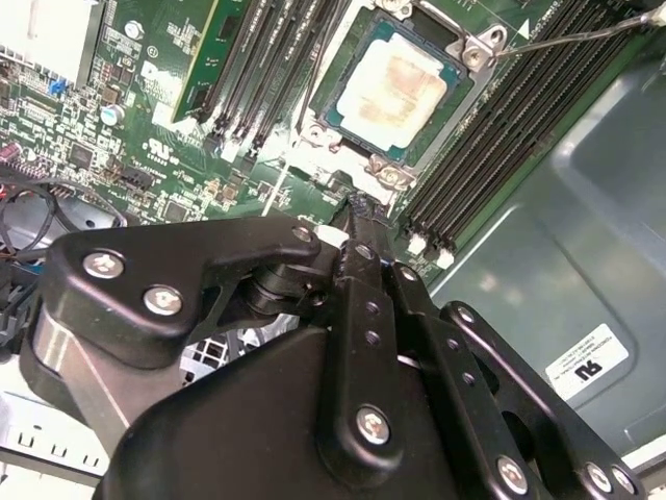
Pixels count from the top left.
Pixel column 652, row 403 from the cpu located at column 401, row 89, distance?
~15.7 centimeters
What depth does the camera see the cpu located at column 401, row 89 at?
~19.7 centimeters
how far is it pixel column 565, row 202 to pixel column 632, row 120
~4.5 centimeters
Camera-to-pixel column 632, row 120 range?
~18.6 centimeters
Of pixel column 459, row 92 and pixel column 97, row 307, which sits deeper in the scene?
pixel column 459, row 92
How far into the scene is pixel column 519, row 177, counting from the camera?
~22.8 centimeters
